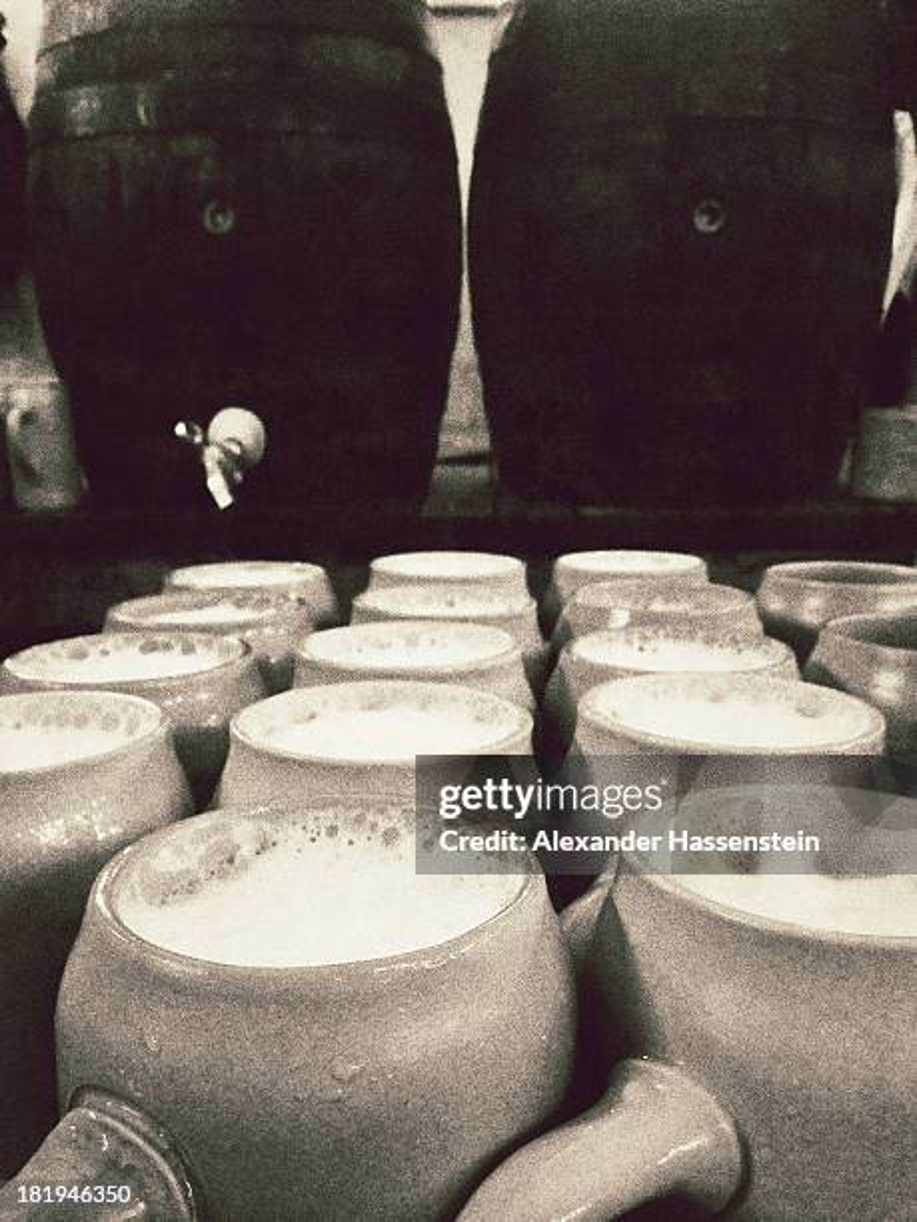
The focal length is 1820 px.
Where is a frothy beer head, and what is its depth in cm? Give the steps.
Pixel: (300, 891)
Opposite edges: (116, 887), (516, 891)
Size in the image = √((516 - 116)² + (891 - 887)²) = 400 px
Physical size ≈ 8.9 cm
Depth = focal length × physical size / size in the image = 1820 × 8.9 / 400 = 40.5 cm
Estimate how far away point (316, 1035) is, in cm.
35.3
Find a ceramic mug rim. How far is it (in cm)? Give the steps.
Pixel: (304, 971)
Opposite edges: (92, 895), (512, 911)
Size in the image = √((512 - 92)² + (911 - 895)²) = 420 px
Physical size ≈ 8.4 cm
Depth = focal length × physical size / size in the image = 1820 × 8.4 / 420 = 36.4 cm
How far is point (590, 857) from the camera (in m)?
0.47
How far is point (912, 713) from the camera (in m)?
0.53
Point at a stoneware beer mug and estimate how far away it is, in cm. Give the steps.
Pixel: (362, 737)
Opposite edges: (226, 761), (530, 717)
Size in the image = √((530 - 226)² + (761 - 717)²) = 307 px
Physical size ≈ 8.4 cm
Depth = focal length × physical size / size in the image = 1820 × 8.4 / 307 = 49.8 cm
